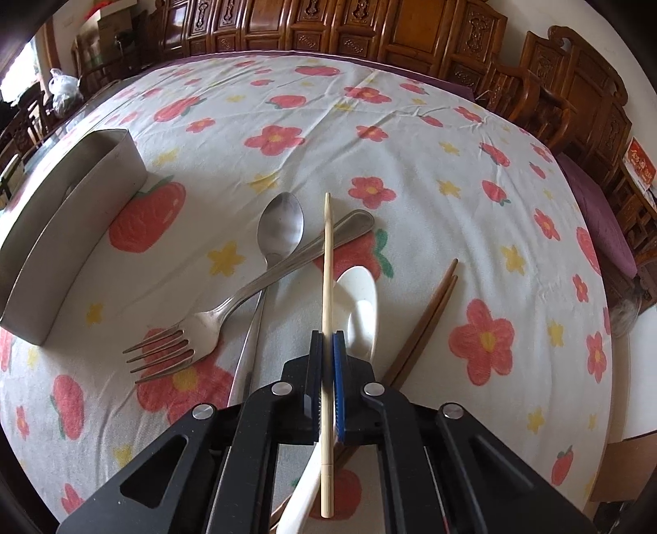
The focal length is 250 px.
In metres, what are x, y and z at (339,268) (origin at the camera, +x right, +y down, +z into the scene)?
(0.007, -0.006, 0.153)

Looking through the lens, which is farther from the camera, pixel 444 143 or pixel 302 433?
pixel 444 143

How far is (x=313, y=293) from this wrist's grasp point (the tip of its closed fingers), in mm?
32

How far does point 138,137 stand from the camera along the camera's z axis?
226 millimetres

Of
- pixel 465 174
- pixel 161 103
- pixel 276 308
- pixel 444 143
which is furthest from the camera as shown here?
pixel 161 103

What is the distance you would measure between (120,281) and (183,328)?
71 mm

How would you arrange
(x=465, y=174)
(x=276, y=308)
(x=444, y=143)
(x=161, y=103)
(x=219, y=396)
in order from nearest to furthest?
(x=219, y=396)
(x=276, y=308)
(x=465, y=174)
(x=444, y=143)
(x=161, y=103)

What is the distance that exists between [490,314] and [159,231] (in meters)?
0.243

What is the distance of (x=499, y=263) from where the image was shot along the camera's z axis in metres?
0.165

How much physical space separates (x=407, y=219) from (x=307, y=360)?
0.414 ft

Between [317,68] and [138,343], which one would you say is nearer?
[138,343]

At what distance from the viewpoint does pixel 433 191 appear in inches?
7.65

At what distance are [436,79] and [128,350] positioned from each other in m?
1.147

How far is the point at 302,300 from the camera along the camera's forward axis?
141 mm

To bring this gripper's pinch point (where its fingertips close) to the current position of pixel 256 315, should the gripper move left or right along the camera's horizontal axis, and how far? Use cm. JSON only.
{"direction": "left", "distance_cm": 4.0}

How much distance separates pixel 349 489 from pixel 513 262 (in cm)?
20.0

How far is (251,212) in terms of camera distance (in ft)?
0.554

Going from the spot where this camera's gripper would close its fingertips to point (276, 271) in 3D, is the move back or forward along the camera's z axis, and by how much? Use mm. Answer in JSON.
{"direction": "forward", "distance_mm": 19}

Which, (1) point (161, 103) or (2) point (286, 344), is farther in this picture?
(1) point (161, 103)

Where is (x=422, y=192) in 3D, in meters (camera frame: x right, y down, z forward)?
(0.079, -0.070, 0.192)

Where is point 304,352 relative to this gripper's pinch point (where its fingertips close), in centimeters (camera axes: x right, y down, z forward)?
(-1.3, 0.3, -0.1)

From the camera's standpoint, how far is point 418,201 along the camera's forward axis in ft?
0.611

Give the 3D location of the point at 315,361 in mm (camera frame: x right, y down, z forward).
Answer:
(-5, 33, 96)

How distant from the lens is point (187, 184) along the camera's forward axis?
181 millimetres

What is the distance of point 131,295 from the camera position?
0.133m

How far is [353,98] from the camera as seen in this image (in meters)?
0.274

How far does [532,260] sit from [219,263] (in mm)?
253
